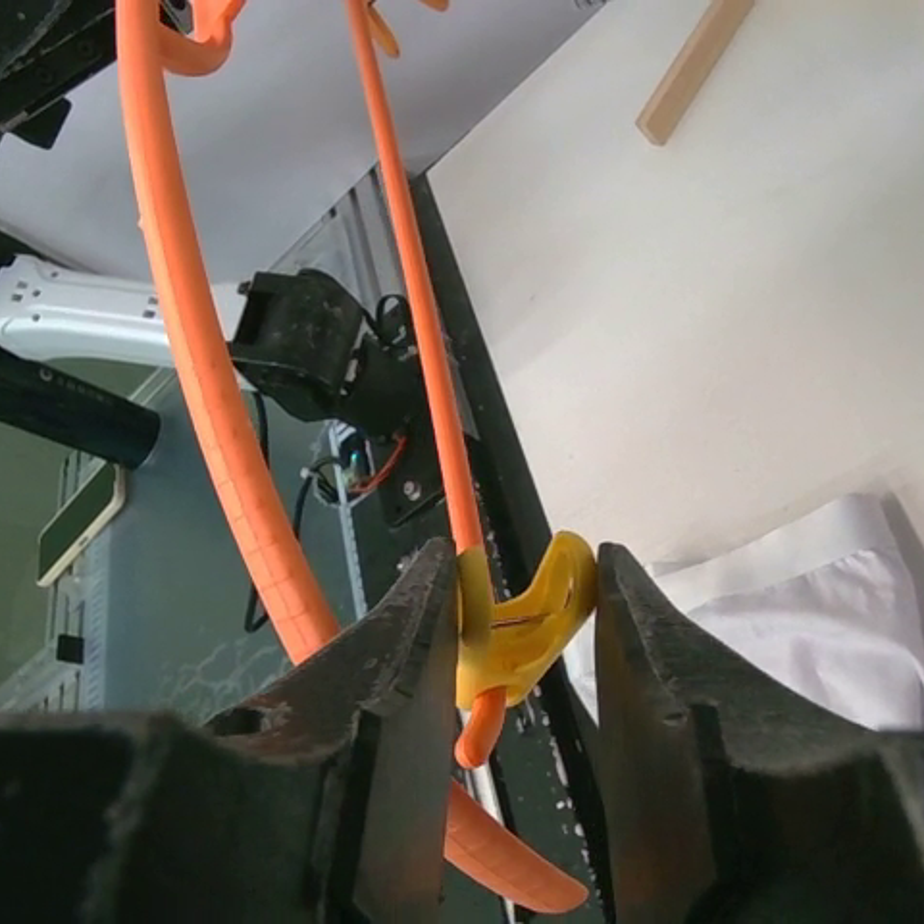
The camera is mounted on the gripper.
Operator: Suppose the yellow clip seen at 518,630 doesn't move. Would the white cloth seen at 801,597 have to travel farther from the camera or closer to the camera to reach it?
Robot: closer
Operator: Would the gripper need to travel left to come in line with the white cloth seen at 801,597, which stays still? Answer yes or no.
Robot: no
Operator: Horizontally, relative to the yellow clip seen at 518,630, is the white cloth seen at 801,597 left or right in the picture?
Robot: right
